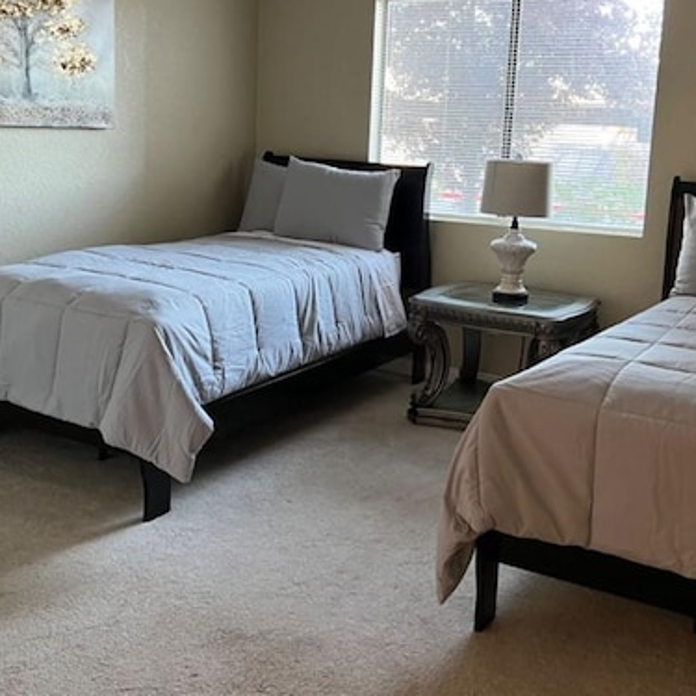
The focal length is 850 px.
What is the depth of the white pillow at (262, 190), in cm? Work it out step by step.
Endpoints: (272, 162), (255, 231)
Physical size: about 38.2 cm
Apparent size = sqrt((272 - 255)^2 + (231 - 162)^2) = 71 px
Distance = focal length * physical size / apparent size = 850 * 38.2 / 71 = 457.3 cm
